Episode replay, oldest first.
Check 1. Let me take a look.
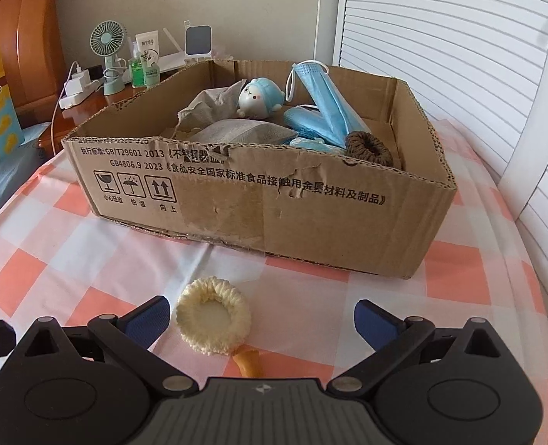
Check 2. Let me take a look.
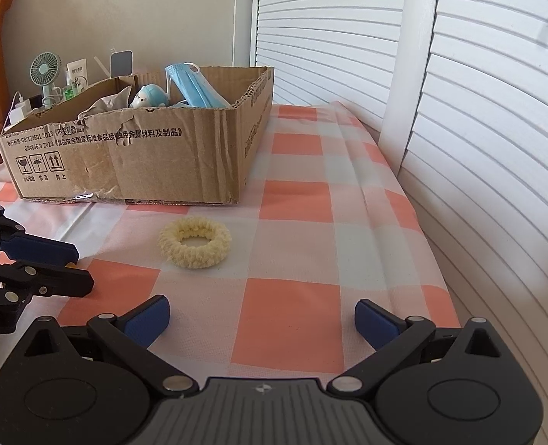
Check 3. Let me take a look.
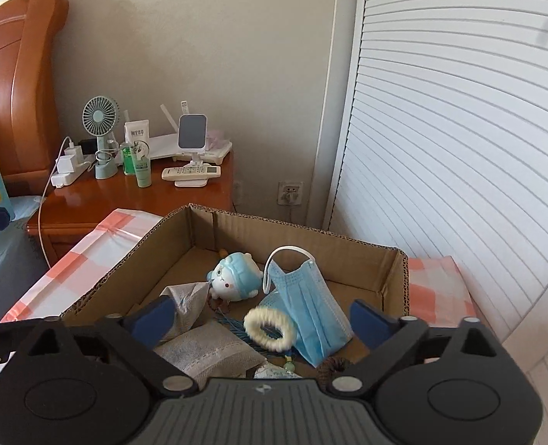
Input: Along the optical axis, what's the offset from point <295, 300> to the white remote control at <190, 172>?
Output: 40.8 cm
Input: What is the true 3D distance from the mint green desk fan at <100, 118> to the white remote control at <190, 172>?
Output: 28.4 cm
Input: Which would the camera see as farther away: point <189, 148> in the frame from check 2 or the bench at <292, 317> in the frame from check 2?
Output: point <189, 148> in the frame from check 2
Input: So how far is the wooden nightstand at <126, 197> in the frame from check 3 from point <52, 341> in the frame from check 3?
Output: 58.1 cm
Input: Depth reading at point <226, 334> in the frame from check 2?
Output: 13.8 cm
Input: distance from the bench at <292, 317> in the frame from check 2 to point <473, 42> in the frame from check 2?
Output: 29.3 cm
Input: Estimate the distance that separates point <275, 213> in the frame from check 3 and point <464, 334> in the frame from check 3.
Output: 97.1 cm
